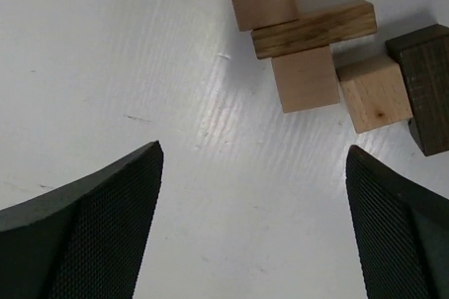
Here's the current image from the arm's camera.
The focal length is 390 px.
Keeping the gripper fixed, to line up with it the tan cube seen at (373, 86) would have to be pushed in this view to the left.
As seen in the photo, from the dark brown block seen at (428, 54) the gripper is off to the left.
